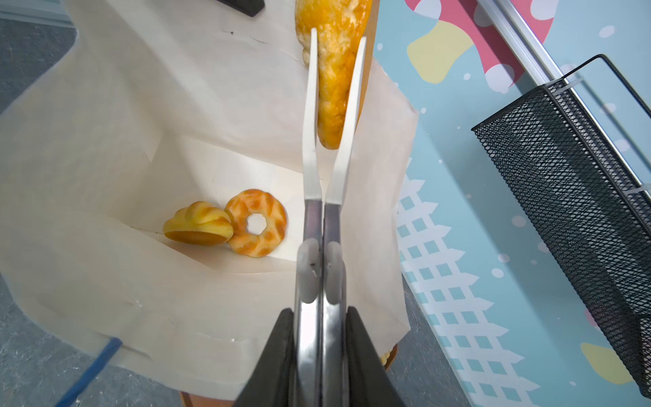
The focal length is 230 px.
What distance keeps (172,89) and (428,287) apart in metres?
0.682

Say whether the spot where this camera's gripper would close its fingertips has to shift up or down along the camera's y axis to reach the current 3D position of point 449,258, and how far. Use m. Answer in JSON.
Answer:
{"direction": "down", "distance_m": 0.096}

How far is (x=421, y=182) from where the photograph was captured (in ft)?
1.842

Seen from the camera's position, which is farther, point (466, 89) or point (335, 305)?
point (466, 89)

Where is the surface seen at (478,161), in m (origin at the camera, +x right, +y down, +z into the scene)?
(0.329, -0.065, 0.473)

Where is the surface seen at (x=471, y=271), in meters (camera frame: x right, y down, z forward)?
(0.357, 0.167, 0.534)

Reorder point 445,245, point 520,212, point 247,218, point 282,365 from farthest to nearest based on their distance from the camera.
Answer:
1. point 445,245
2. point 520,212
3. point 247,218
4. point 282,365

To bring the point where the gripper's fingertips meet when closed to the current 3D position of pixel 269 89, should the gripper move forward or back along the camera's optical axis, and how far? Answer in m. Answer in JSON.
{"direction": "forward", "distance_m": 0.135}

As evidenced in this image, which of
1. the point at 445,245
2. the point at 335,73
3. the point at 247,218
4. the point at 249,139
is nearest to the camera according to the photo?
the point at 335,73

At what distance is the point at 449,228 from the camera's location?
543mm

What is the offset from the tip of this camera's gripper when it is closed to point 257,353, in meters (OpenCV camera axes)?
(-0.049, 0.071, 0.091)

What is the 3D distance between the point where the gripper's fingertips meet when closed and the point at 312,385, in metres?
0.026

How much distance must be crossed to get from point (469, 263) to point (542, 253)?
13.1 cm

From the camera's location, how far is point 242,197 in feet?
1.213

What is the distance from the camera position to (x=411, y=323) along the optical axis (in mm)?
565

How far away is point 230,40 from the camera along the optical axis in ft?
0.608

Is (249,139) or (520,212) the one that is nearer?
(249,139)

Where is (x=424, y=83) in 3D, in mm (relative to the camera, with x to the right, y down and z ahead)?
(232, -230, 503)

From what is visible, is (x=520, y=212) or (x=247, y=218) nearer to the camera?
(x=247, y=218)

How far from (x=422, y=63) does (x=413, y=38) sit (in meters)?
0.056

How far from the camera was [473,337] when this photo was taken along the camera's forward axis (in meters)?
0.570

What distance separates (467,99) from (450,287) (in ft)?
1.375

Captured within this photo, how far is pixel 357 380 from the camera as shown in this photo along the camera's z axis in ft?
0.214

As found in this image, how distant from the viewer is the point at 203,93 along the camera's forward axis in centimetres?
24.3

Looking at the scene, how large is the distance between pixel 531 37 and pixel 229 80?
1.524 feet

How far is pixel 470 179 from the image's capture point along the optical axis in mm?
490

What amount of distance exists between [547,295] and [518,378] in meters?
0.220
